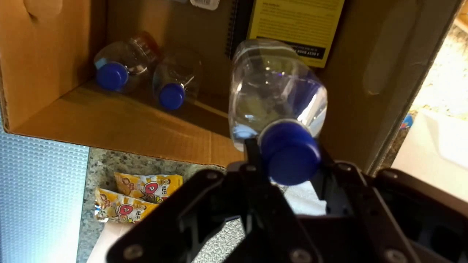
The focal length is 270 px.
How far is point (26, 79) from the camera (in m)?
0.25
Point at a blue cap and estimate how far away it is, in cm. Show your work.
Location: (288, 143)
Edges: (282, 122), (298, 183)
Size in the image = √((298 − 282)² + (183 − 122)²) = 63 px
True size ≈ 3.5 cm
Depth = focal length × true size / size in the image = 270 × 3.5 / 63 = 15.0 cm
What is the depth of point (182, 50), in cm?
44.9
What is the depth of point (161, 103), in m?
0.33
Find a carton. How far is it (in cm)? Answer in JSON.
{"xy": [57, 109], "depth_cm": 30.2}
